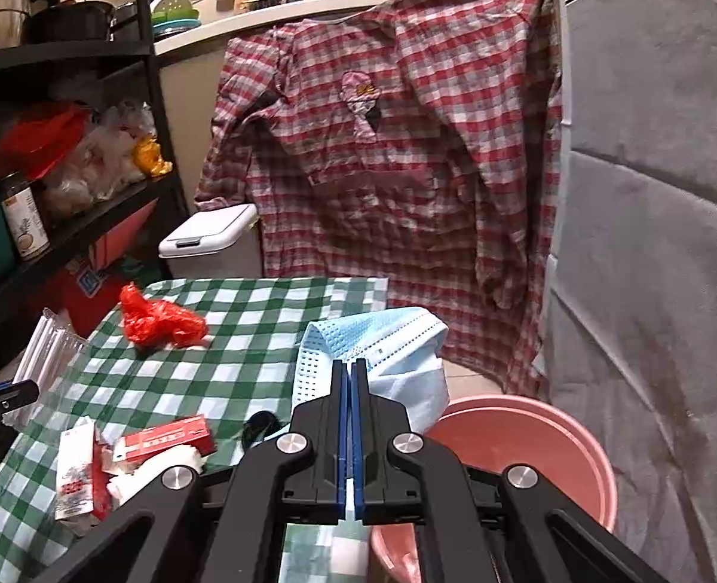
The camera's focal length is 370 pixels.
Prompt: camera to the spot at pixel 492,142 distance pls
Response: About 463 mm.

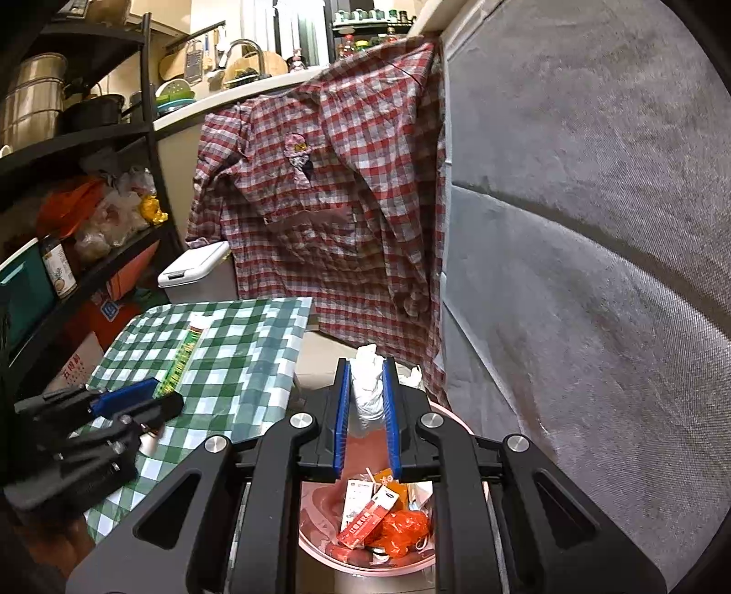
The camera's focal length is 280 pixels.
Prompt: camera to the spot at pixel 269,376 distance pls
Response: About 374 mm.

